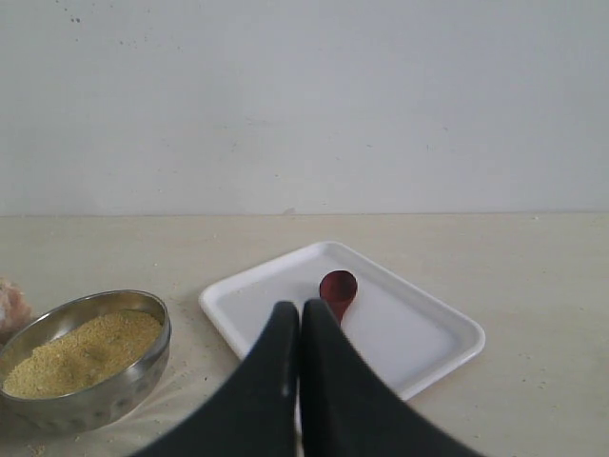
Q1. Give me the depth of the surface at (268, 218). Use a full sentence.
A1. Looking through the camera, the surface at (268, 218) is about 734 mm away.

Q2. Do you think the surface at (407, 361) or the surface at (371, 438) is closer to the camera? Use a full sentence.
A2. In the depth comparison of the surface at (407, 361) and the surface at (371, 438), the closer one is the surface at (371, 438).

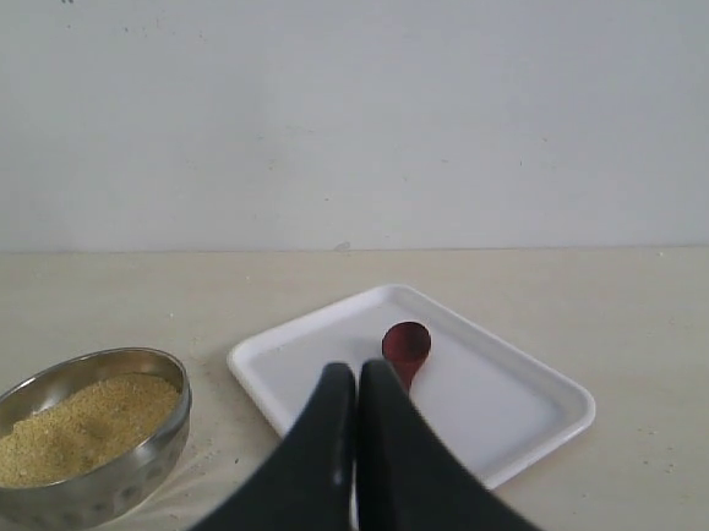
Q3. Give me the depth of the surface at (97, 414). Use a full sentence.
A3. Looking through the camera, the surface at (97, 414) is about 440 mm away.

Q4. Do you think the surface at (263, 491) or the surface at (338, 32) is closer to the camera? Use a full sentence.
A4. In the depth comparison of the surface at (263, 491) and the surface at (338, 32), the closer one is the surface at (263, 491).

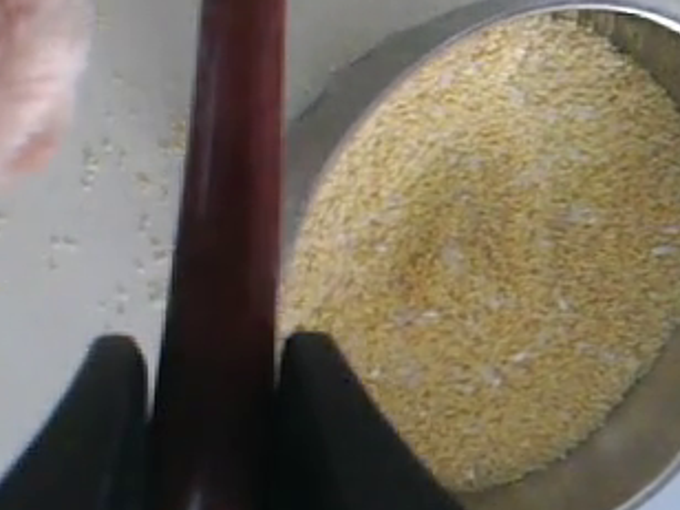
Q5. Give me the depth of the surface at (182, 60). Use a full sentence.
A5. Looking through the camera, the surface at (182, 60) is about 273 mm away.

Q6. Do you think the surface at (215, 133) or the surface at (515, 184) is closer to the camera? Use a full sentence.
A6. In the depth comparison of the surface at (215, 133) and the surface at (515, 184), the closer one is the surface at (215, 133).

